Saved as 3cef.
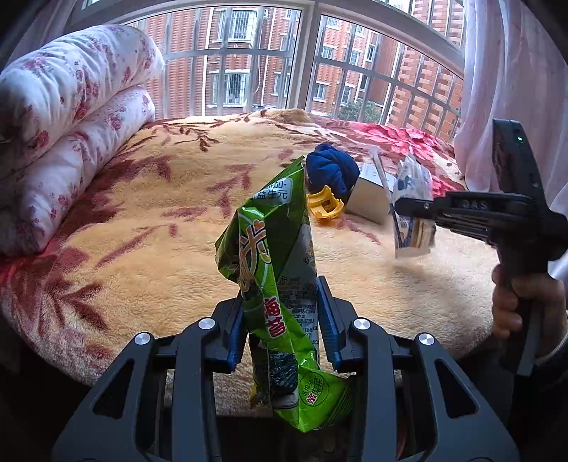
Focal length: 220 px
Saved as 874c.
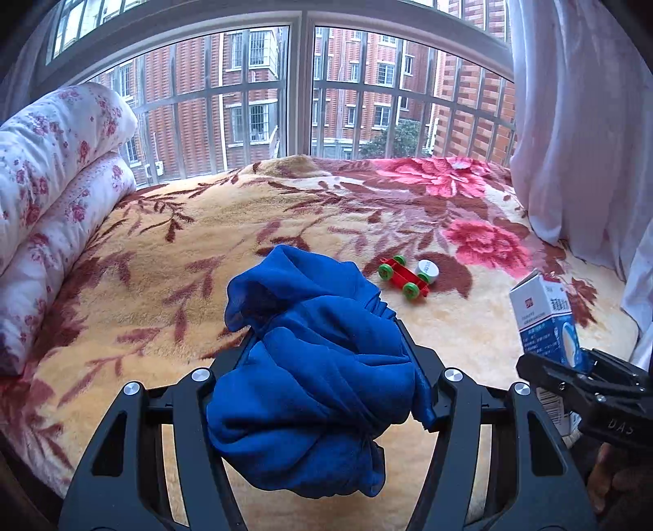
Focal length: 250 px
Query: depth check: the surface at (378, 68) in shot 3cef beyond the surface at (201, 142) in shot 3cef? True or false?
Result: True
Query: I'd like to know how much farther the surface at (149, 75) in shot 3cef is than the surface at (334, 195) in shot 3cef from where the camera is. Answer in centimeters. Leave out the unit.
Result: 8.3
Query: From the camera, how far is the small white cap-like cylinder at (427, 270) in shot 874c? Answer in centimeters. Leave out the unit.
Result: 31.0
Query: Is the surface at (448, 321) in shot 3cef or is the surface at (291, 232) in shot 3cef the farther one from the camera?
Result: surface at (448, 321) in shot 3cef
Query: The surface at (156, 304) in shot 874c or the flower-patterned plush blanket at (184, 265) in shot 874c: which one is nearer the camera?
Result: surface at (156, 304) in shot 874c
